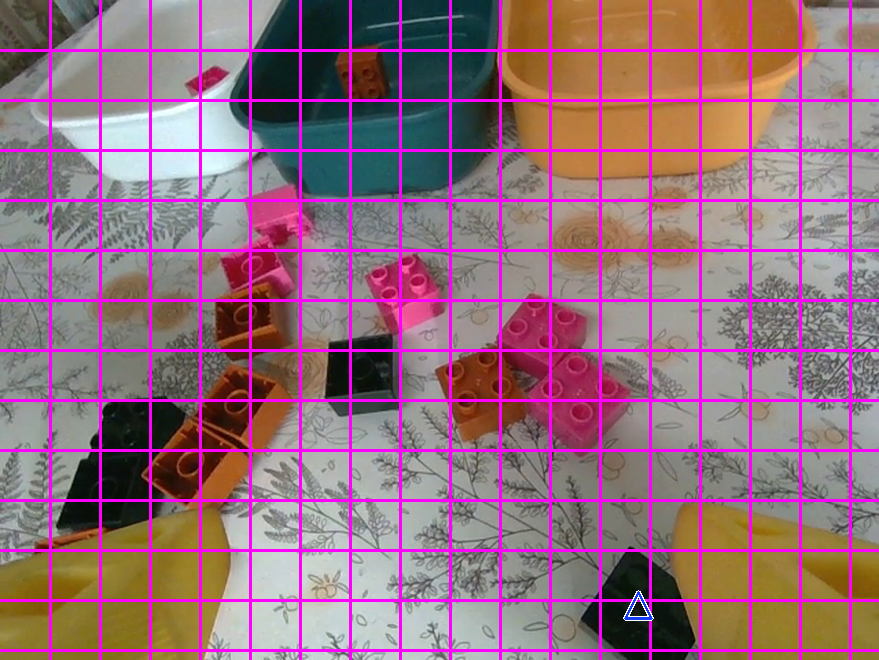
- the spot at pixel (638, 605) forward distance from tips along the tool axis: 5 centimeters.
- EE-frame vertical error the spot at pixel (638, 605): 9 centimeters down.
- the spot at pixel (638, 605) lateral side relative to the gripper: Right.
